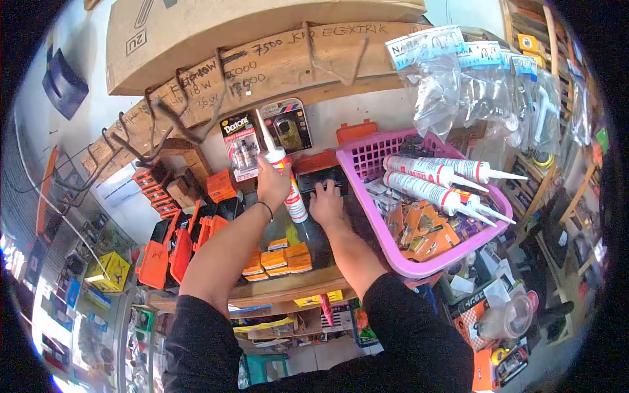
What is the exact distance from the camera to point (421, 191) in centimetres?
38.5

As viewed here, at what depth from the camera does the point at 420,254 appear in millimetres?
295

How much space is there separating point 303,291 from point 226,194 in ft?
1.253

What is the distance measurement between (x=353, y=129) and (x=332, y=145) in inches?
3.64

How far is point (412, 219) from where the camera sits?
12.96 inches

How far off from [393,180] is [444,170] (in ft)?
0.456

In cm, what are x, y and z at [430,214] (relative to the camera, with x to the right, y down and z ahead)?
(22.9, 2.7, 32.2)

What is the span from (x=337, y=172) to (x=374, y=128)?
0.207m

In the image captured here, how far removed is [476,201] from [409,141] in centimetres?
29.9

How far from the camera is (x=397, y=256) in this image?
0.286m

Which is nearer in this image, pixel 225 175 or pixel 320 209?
pixel 320 209

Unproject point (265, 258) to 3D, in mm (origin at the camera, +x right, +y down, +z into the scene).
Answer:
(-89, 125, 418)

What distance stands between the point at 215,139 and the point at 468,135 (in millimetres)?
1034

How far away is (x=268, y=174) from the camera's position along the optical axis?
0.400 metres

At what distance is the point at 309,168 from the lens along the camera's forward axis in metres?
0.640

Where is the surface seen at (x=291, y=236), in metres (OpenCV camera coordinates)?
(-0.057, 0.133, 0.730)

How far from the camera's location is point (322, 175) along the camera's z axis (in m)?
0.619

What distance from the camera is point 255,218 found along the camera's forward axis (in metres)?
0.335

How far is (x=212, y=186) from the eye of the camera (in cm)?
61.9
